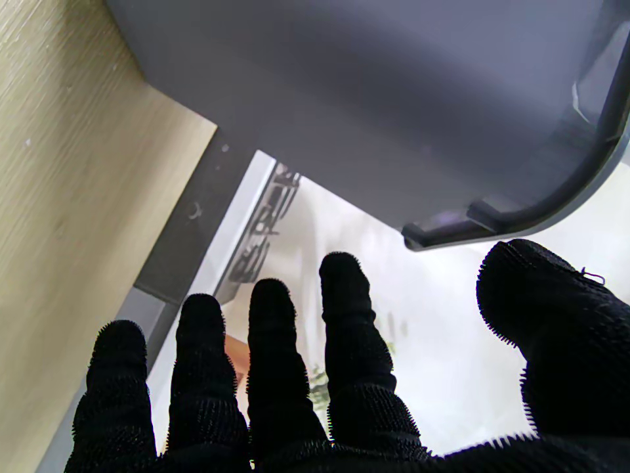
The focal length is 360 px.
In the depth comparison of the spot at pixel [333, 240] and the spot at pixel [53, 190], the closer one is the spot at pixel [53, 190].
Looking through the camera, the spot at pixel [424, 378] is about 46.8 cm away.
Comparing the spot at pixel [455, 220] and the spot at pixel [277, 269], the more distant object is the spot at pixel [277, 269].
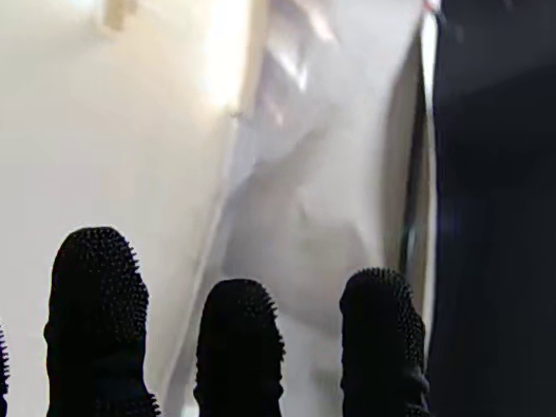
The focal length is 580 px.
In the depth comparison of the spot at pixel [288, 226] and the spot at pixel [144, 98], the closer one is the spot at pixel [144, 98].
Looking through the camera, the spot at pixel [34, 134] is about 55.2 cm away.
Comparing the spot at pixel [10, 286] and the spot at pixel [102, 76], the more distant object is the spot at pixel [102, 76].
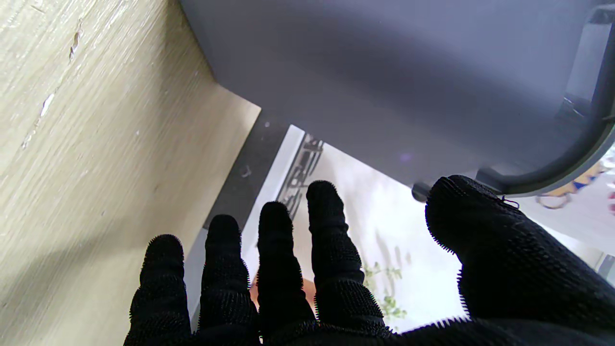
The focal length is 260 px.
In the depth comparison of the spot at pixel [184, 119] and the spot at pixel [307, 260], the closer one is the spot at pixel [184, 119].
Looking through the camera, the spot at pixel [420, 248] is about 45.2 cm away.
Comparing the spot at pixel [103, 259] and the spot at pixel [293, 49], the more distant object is the spot at pixel [103, 259].
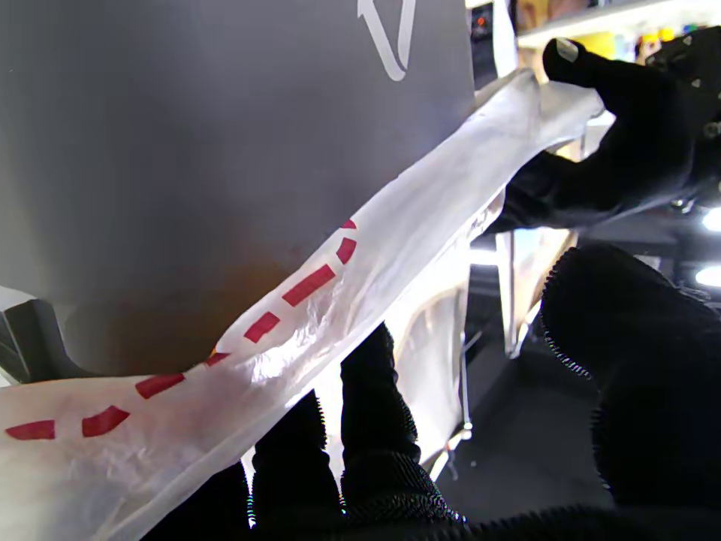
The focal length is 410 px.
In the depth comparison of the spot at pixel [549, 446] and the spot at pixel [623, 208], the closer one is the spot at pixel [623, 208].
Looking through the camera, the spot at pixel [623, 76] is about 23.8 cm away.
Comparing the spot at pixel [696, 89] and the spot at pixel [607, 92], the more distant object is the spot at pixel [696, 89].
